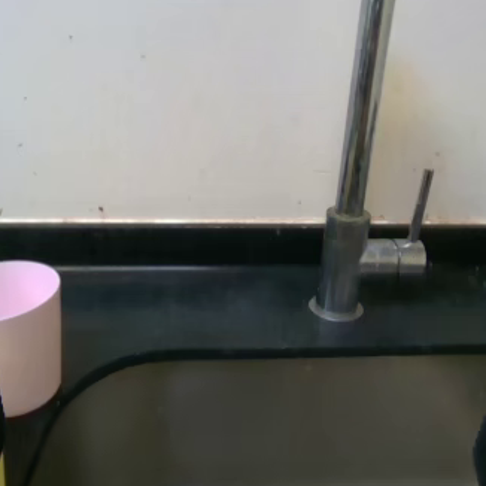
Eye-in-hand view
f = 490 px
1. If the gripper and the faucet located at (357, 142) were listed in the camera's left-to-right order, would the faucet located at (357, 142) come first?
[1] no [2] yes
1
2. Is the faucet located at (357, 142) neither right of the centre nor in the exact middle of the photo?
[1] yes [2] no
2
